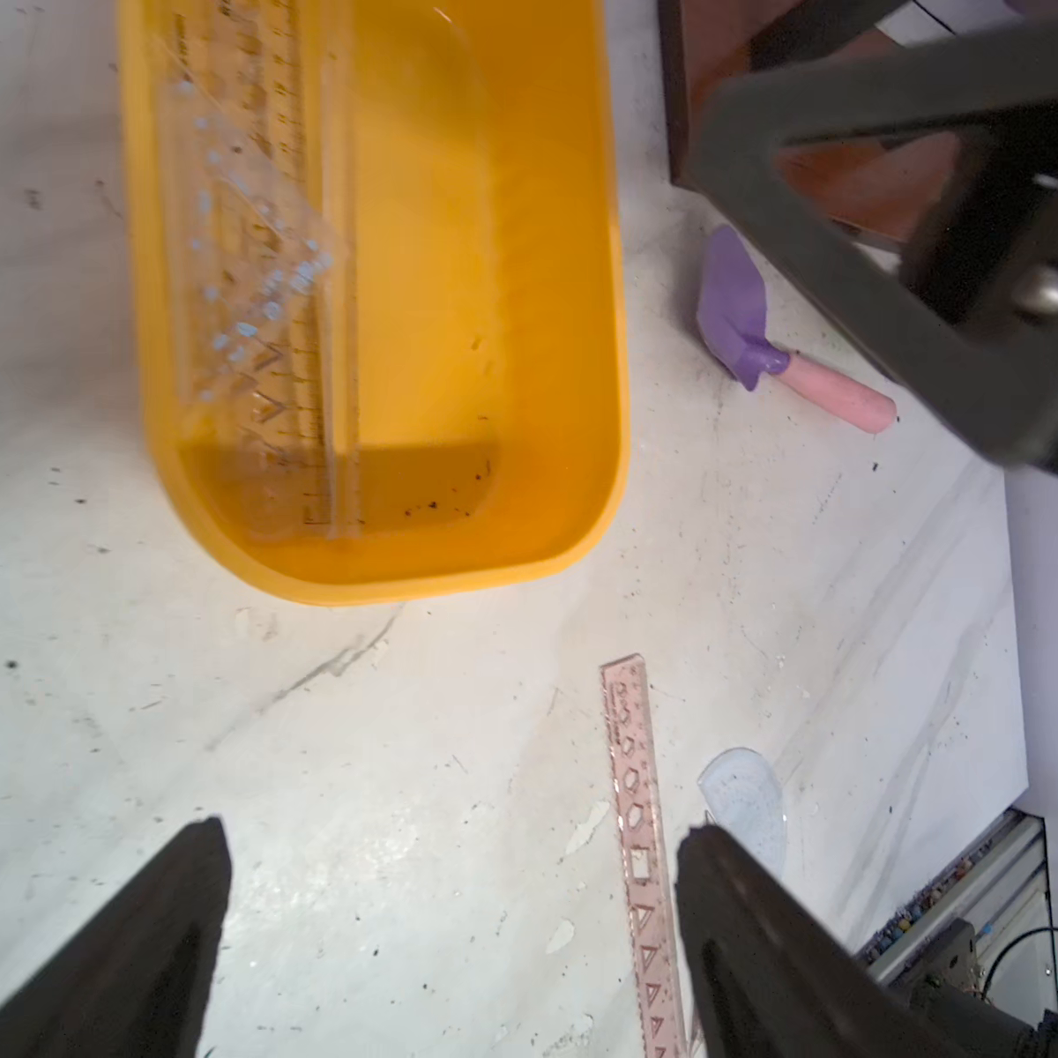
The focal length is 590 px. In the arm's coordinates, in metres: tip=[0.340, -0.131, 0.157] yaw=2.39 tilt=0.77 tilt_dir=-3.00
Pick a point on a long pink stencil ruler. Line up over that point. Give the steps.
Long pink stencil ruler: pixel (625, 674)
Spot straight below the gripper: (259, 707)
Error right in the picture ≈ 0.186 m
Error up in the picture ≈ -0.003 m
Picture right, in the arm's axes = (cos(yaw), sin(yaw)) = (cos(2.39), sin(2.39)) = (-0.731, 0.683)
Picture up, in the arm's axes = (-sin(yaw), cos(yaw)) = (-0.683, -0.731)
Move = error right · picture right + error up · picture up = 0.186 · (-0.731, 0.683) + (-0.003) · (-0.683, -0.731) = (-0.134, 0.129) m
Goal = tip + move = (0.340, -0.131) + (-0.134, 0.129) = (0.206, -0.002) m
Length of the move = √((-0.134)² + 0.129²) = 0.186 m
Lined up already (within 0.02 m)? 0.186 ≥ 0.02, so no
